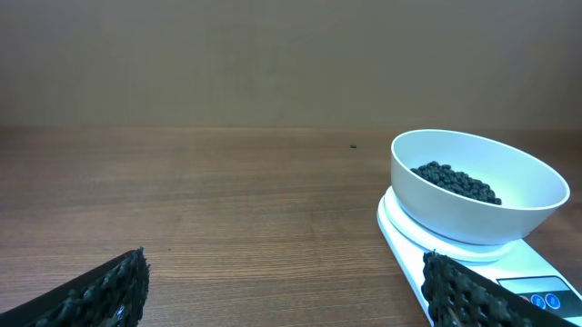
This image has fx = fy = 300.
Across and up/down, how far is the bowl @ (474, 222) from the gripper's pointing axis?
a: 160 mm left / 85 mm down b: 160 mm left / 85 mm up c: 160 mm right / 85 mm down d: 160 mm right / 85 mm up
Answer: c: 160 mm right / 85 mm down
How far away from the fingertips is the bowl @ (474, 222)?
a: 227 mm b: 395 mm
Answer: a: 227 mm
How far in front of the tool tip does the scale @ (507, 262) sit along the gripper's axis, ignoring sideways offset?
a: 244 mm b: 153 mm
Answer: b: 153 mm
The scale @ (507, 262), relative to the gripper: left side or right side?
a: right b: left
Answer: a: right
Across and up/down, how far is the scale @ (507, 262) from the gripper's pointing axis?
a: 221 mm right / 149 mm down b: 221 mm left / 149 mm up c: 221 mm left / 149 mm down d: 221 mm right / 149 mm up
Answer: a: 221 mm right / 149 mm down
